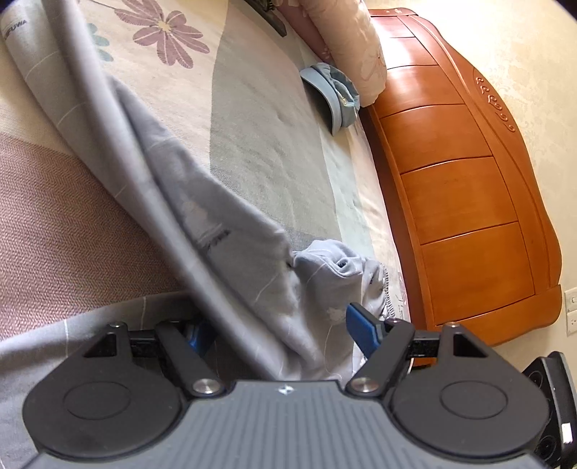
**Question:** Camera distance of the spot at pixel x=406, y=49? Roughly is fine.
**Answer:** Estimated at 37 in.

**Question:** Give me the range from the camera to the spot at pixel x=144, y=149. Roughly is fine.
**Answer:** Its depth is about 4 in.

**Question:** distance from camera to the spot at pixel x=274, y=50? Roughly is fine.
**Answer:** Approximately 15 in.

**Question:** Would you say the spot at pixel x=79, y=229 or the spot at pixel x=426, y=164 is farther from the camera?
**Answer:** The spot at pixel x=426, y=164 sits farther back.

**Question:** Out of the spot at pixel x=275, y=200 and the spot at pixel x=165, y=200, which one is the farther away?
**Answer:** The spot at pixel x=275, y=200.

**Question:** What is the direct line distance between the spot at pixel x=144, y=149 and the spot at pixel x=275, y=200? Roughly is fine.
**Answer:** The distance is about 6 in.

